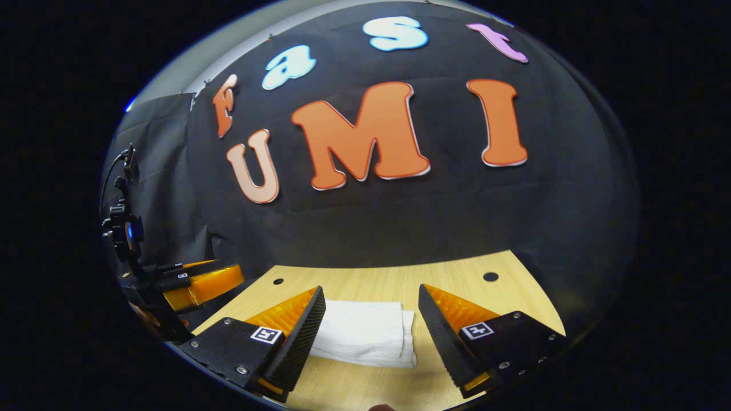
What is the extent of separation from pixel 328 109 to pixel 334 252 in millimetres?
560

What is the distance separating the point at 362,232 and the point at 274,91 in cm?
62.3

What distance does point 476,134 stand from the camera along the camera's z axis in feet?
1.28

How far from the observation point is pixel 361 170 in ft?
1.66

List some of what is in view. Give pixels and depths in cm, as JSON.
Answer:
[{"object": "table", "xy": [400, 279], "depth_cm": 56.4}]

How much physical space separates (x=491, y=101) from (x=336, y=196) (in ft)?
1.90

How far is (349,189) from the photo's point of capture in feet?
1.79

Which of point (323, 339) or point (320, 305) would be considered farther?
point (323, 339)

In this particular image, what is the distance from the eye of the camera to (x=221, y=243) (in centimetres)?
78.4

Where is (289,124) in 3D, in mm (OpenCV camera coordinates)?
(-237, -301, 470)

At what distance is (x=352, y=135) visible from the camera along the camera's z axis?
45.7cm

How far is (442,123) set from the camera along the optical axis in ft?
1.30

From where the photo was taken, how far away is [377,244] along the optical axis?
623mm

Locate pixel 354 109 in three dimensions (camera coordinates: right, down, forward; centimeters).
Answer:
(-3.3, -30.9, 42.4)

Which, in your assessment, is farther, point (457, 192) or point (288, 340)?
point (457, 192)

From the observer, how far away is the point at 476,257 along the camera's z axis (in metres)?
0.56

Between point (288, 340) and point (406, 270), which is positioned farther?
point (406, 270)

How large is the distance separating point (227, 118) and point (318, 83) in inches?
17.27
